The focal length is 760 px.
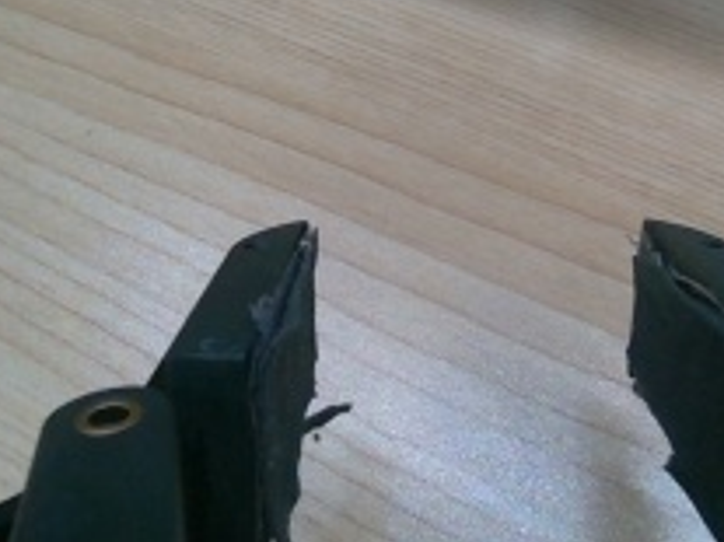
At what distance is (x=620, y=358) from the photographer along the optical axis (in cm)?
13.2

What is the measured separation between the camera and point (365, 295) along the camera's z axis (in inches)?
5.76

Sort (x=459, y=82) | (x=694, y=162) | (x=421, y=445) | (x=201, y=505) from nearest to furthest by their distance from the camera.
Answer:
(x=201, y=505) → (x=421, y=445) → (x=694, y=162) → (x=459, y=82)

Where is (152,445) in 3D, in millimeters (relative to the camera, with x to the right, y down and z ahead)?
(-17, 14, 65)

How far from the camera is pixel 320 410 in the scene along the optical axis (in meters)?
0.136

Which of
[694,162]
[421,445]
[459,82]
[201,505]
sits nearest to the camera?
[201,505]

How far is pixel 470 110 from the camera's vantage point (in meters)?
0.166

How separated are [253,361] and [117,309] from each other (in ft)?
0.294

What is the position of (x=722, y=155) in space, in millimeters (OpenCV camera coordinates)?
(74, -24, 151)

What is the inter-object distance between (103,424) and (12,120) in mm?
140

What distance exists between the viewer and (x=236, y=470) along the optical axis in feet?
0.242

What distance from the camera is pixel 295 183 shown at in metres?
0.163

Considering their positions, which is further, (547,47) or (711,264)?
(547,47)

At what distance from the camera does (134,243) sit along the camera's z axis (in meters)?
0.161

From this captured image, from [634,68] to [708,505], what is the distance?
114 millimetres

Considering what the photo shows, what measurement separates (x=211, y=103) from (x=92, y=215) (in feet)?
0.123

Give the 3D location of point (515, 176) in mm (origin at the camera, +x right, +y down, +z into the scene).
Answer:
(32, -20, 155)

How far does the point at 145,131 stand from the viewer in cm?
17.7

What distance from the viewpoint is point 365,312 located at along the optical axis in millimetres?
145

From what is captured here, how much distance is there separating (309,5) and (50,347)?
4.05 inches

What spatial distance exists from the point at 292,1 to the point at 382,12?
0.025m

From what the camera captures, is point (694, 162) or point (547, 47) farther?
point (547, 47)

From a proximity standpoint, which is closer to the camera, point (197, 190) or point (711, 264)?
point (711, 264)
